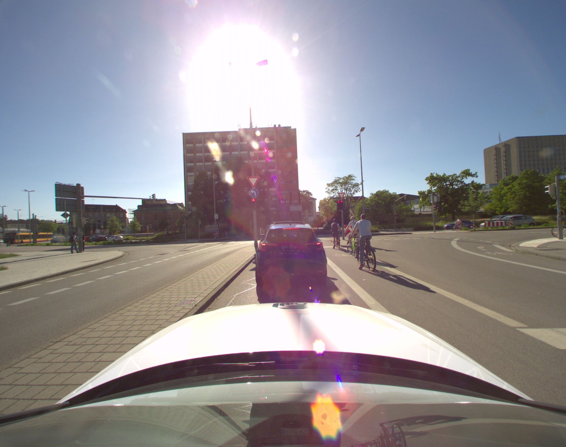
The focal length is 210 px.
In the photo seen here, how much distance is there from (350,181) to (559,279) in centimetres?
6613

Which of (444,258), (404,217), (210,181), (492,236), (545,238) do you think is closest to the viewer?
(444,258)

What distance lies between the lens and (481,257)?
8500mm

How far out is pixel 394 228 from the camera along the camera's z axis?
42924mm

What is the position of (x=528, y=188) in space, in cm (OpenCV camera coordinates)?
(6074, -852, 5335)

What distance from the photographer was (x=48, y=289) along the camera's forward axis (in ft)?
19.7

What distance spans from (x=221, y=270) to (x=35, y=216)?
77.7 meters

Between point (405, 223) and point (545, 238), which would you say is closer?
point (545, 238)

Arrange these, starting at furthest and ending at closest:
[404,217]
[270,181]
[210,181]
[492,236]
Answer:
1. [270,181]
2. [210,181]
3. [404,217]
4. [492,236]

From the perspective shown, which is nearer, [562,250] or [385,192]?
[562,250]

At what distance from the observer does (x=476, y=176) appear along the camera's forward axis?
142 ft

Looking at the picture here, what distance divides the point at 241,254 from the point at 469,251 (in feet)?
35.9

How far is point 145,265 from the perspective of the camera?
904 centimetres

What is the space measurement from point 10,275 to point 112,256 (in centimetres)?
474

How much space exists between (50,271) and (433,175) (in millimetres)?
56520

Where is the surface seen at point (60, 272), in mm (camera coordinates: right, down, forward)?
(-8818, 1936, 8243)

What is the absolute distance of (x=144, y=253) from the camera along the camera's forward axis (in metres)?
14.8

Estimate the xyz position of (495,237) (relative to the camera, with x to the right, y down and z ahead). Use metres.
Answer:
(13.77, 1.01, 13.98)

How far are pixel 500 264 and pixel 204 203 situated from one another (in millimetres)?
50420

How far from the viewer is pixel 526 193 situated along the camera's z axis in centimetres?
4571

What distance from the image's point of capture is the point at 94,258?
13.3 metres

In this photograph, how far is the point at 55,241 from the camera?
50.5 metres

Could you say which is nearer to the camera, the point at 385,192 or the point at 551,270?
the point at 551,270
